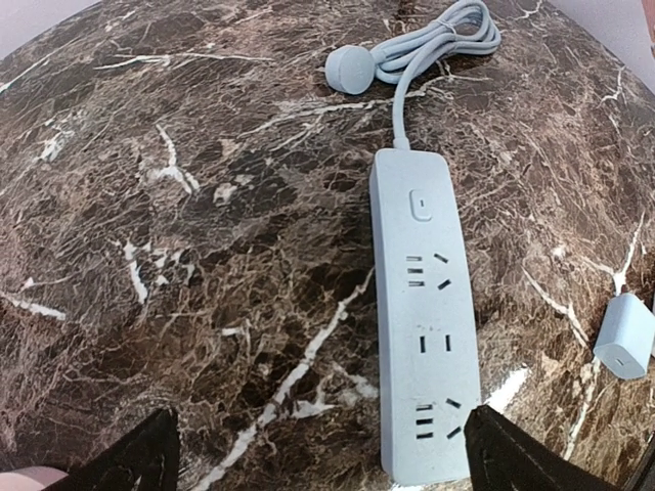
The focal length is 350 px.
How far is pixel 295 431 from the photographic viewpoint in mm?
155

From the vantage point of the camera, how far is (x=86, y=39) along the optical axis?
27.3cm

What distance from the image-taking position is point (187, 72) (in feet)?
0.81

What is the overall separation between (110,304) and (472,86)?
318 mm

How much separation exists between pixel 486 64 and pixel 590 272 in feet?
0.70

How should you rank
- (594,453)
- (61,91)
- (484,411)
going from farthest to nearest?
(61,91) → (594,453) → (484,411)

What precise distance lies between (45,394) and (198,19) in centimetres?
33.9

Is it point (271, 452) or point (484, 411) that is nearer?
point (484, 411)

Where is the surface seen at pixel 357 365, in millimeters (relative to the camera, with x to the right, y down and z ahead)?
(20, 60, 170)

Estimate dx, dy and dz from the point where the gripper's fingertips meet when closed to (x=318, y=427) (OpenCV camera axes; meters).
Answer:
(-0.002, 0.034, 0.064)

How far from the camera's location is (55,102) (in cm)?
23.3

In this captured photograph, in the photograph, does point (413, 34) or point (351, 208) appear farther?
point (413, 34)

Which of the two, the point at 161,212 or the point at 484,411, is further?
the point at 161,212

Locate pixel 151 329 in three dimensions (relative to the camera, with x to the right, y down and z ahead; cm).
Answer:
(-8.9, 4.4, 16.9)

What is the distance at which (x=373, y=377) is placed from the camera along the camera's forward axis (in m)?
0.17

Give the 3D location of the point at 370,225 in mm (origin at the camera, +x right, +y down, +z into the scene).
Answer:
(30, -12, 202)

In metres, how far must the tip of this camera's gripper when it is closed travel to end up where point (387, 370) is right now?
0.06

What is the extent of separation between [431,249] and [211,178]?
0.14 meters

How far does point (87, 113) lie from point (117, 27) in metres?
0.14

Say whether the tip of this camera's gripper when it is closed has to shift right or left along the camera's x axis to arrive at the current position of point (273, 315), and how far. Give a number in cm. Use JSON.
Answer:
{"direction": "left", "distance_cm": 2.6}

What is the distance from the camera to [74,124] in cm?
22.3

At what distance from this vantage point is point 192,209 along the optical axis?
199 mm

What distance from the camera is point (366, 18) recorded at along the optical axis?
296 millimetres

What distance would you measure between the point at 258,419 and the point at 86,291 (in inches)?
4.84

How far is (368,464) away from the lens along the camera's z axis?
0.490ft

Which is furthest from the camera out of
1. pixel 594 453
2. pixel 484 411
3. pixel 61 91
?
pixel 61 91

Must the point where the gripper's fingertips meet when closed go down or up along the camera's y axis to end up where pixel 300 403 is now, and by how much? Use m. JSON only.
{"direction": "down", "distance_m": 0.023}
